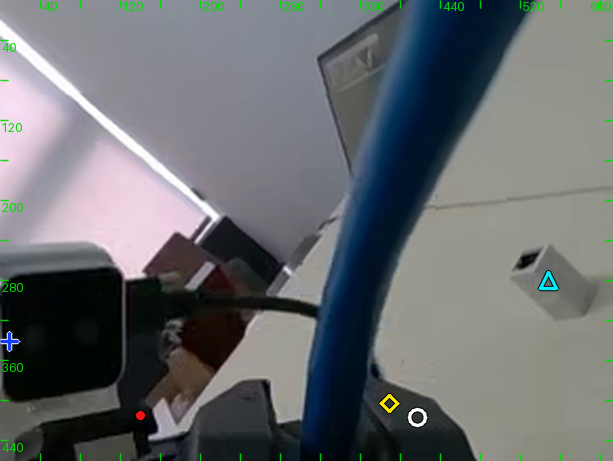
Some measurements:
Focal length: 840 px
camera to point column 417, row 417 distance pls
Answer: 0.080 metres
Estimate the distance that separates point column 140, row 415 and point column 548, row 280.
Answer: 0.210 metres
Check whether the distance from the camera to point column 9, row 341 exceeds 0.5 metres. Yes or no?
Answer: no
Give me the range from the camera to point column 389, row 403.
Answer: 0.084 metres
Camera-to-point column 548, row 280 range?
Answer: 0.385 metres
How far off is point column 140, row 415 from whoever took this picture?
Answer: 0.252 metres
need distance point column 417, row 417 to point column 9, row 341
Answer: 0.177 metres
